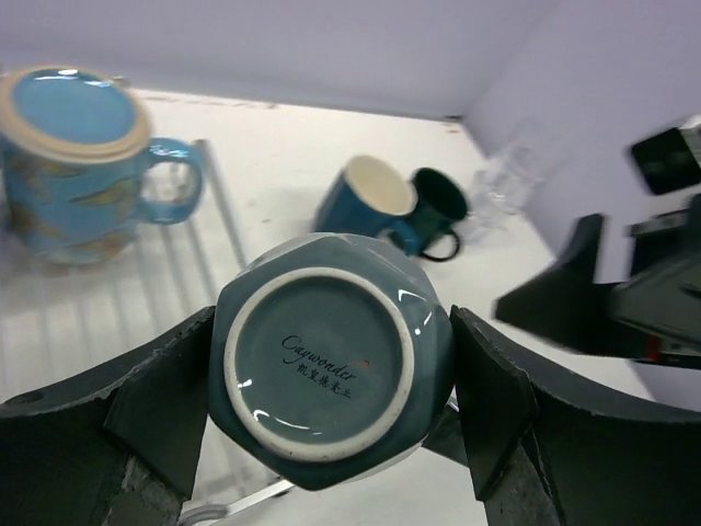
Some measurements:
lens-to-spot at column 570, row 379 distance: 8.0 cm
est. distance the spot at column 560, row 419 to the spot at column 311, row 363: 5.7 cm
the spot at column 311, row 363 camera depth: 10.4 cm
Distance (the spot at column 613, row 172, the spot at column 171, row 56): 71.1 cm
